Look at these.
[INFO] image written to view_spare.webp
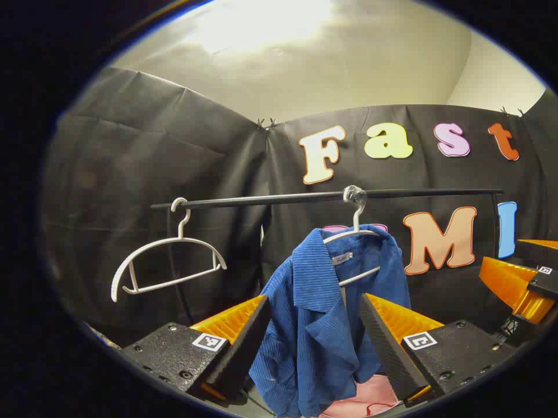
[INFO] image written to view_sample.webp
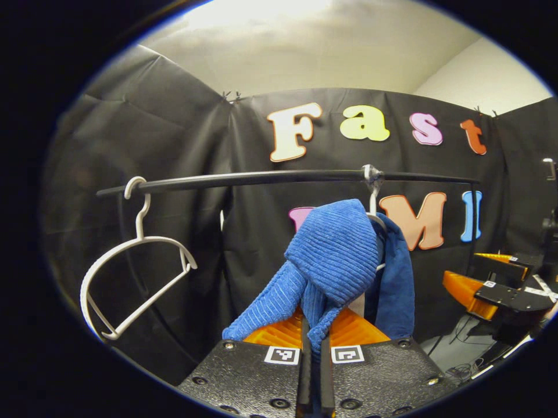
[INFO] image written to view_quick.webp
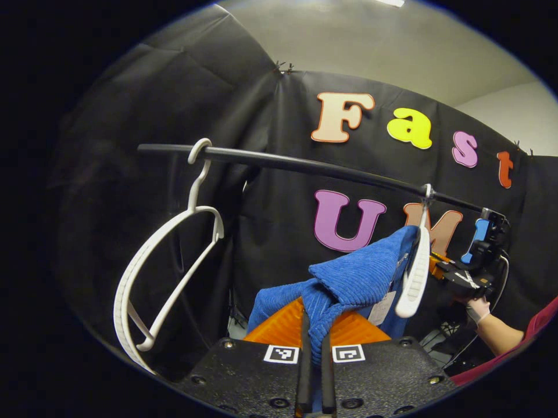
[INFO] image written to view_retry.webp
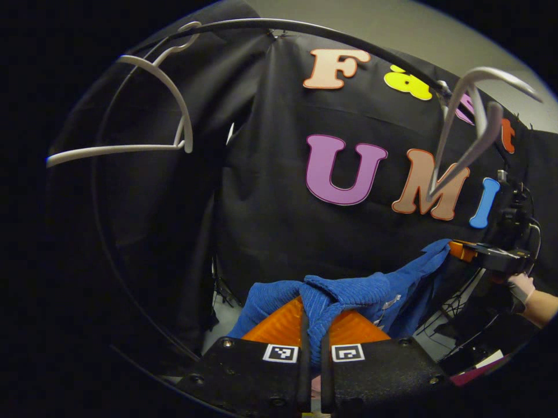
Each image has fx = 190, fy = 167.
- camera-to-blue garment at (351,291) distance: 105 millimetres.
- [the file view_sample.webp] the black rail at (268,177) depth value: 231 millimetres.
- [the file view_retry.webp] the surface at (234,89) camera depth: 545 millimetres.
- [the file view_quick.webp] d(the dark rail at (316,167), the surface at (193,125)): 456 millimetres.
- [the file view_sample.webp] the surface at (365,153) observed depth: 686 millimetres.
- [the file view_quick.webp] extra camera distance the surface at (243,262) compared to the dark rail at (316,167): 668 millimetres.
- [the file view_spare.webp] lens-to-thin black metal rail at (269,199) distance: 324 millimetres.
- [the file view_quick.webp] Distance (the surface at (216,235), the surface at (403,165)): 744 millimetres.
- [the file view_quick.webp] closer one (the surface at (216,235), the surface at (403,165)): The surface at (216,235).
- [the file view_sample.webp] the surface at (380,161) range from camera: 669 millimetres.
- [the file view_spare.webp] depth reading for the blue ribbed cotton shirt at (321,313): 189 millimetres.
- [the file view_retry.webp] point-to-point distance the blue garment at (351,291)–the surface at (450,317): 1440 millimetres.
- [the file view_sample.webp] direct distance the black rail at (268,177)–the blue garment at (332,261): 161 millimetres.
